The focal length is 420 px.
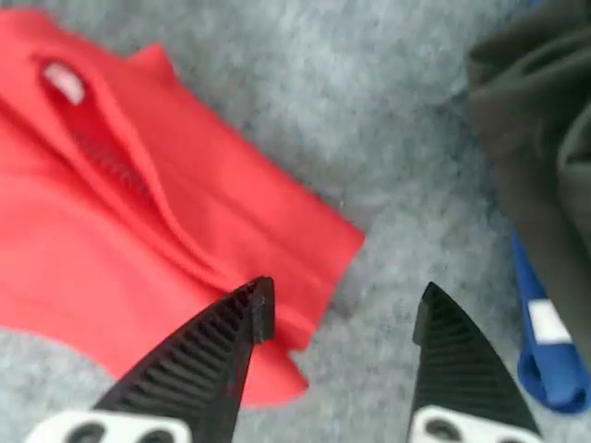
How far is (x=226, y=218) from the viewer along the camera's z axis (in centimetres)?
14.2

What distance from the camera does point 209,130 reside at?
13.3cm

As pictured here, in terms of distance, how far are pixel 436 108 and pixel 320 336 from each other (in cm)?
9.6

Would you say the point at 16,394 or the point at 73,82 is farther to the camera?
the point at 16,394

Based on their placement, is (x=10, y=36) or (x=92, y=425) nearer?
(x=92, y=425)

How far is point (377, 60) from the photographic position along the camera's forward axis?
5.25 inches

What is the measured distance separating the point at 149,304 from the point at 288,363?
0.182 ft

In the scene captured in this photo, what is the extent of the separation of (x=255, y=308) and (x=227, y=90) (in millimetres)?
70

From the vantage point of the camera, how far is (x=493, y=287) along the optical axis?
0.161 m

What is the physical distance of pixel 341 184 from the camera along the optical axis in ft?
0.481

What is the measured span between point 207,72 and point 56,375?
0.138 metres

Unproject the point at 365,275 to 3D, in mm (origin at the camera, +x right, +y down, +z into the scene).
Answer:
(23, 20, 159)

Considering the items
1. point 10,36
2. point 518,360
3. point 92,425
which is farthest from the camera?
point 518,360

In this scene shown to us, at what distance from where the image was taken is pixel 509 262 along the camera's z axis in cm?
15.8

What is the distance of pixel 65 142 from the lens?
125mm

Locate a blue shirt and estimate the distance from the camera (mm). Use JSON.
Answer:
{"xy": [545, 360], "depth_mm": 137}

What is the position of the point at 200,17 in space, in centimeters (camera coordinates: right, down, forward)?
(-3.2, -6.3, 12.9)

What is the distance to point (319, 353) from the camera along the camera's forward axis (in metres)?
0.171
